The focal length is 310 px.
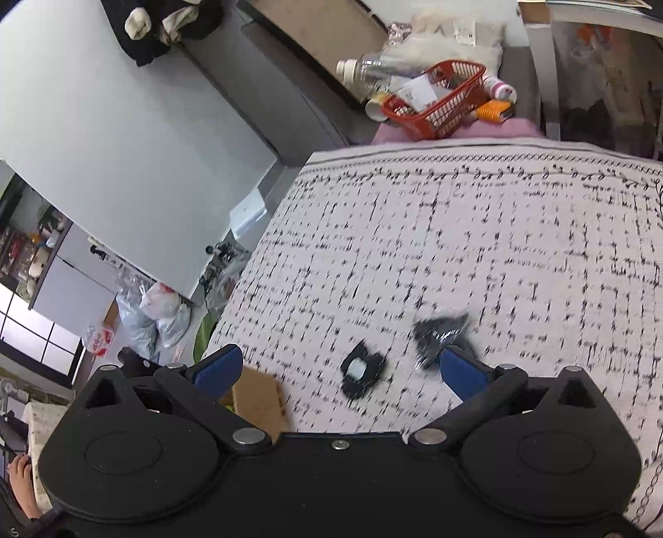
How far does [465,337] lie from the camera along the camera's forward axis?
303 millimetres

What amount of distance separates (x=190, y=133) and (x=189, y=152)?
97 millimetres

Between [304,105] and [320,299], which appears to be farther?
[304,105]

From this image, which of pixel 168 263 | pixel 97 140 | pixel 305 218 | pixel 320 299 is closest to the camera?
pixel 320 299

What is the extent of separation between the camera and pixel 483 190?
1.285 ft

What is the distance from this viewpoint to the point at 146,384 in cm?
7.5

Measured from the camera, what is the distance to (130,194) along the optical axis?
42.19 inches

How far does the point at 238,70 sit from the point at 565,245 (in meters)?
1.387

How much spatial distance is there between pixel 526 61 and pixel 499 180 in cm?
47.6

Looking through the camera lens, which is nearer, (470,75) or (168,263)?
(470,75)

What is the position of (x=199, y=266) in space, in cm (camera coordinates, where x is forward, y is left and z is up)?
(140.5, 69.2, 3.4)

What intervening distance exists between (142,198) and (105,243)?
0.257m

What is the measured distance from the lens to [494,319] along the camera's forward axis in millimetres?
301

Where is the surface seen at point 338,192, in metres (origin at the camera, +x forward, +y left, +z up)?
(0.535, 0.004, 0.143)

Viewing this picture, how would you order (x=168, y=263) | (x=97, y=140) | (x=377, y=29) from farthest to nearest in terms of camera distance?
(x=168, y=263)
(x=97, y=140)
(x=377, y=29)

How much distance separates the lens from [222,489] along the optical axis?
4.1 centimetres

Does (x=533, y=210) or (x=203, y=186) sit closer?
(x=533, y=210)

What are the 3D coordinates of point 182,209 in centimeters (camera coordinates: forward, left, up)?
(128.2, 73.1, 29.7)

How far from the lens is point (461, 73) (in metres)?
0.503

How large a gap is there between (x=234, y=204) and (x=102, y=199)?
683 millimetres

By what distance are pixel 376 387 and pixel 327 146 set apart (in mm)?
1274

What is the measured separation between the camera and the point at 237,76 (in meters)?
1.139

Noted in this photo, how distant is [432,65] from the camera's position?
548 millimetres
